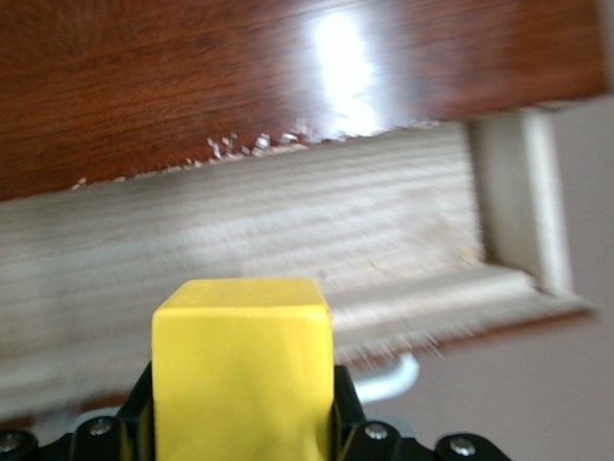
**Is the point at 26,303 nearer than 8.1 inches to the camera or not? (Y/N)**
N

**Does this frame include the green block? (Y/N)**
N

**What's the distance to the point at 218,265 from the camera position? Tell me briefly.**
From the viewpoint of this photo, the point at 218,265 is 11.0 inches away.

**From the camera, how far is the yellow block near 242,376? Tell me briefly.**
The depth of the yellow block near 242,376 is 5.3 inches.

